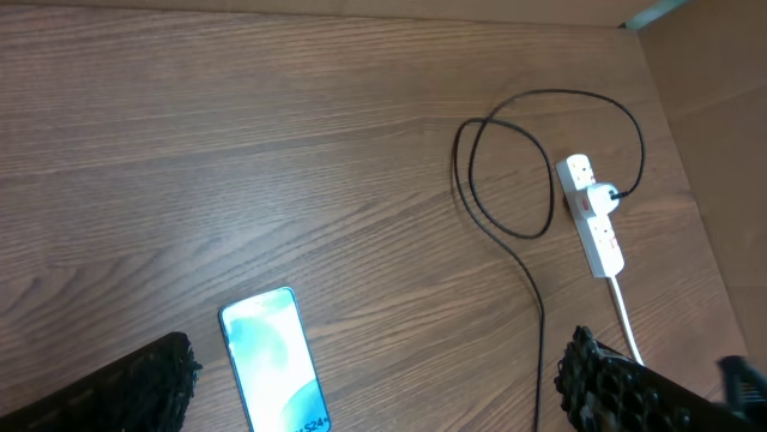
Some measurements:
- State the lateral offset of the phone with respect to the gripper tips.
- Left: 10.7 centimetres
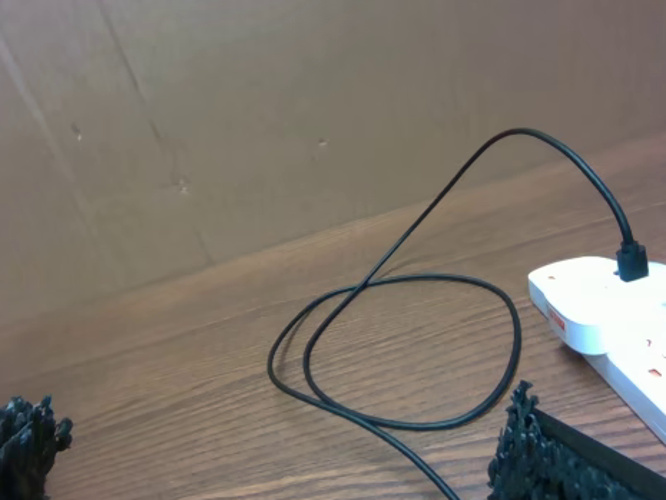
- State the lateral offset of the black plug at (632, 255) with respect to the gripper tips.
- Right: 20.4 centimetres
